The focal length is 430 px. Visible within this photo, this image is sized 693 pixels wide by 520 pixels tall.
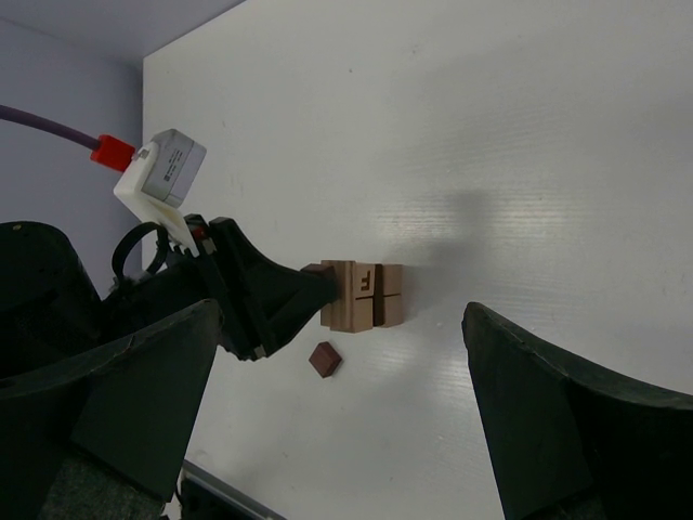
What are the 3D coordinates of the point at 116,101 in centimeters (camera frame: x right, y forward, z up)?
(-44.9, 79.2, 29.5)

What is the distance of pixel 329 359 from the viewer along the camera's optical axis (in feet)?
1.568

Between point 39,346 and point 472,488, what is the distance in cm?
36.2

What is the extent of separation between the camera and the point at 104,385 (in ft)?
0.272

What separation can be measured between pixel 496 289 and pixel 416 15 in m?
0.281

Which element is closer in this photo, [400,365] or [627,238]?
[627,238]

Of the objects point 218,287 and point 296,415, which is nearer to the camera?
point 218,287

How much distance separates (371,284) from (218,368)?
35.4 centimetres

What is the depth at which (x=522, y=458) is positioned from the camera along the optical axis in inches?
3.80

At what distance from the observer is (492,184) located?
375mm

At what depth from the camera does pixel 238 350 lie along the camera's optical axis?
0.281 m

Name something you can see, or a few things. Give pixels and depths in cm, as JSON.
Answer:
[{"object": "tower", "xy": [366, 295], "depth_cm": 38.9}]

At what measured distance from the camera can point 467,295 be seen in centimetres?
39.0

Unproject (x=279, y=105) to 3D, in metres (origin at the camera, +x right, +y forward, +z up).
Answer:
(-0.097, 0.546, 0.196)

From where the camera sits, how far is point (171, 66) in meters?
0.717

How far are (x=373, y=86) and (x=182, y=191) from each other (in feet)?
0.904

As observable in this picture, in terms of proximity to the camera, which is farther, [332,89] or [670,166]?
[332,89]

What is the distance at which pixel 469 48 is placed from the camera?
0.387 metres
